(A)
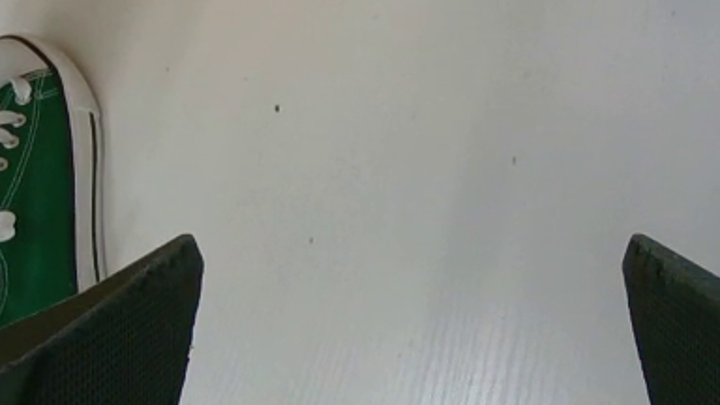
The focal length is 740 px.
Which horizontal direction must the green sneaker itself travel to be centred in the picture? Right.
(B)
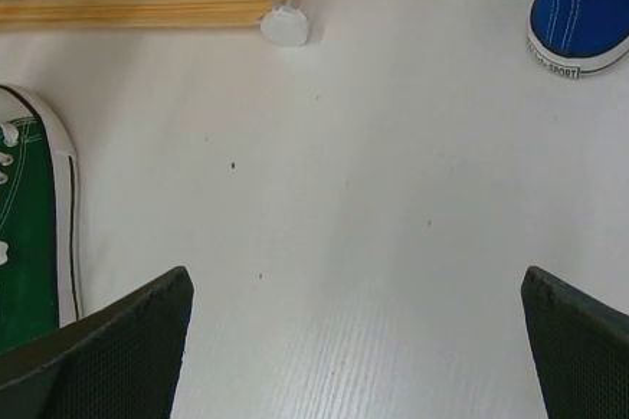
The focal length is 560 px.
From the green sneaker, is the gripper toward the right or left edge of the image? Right.
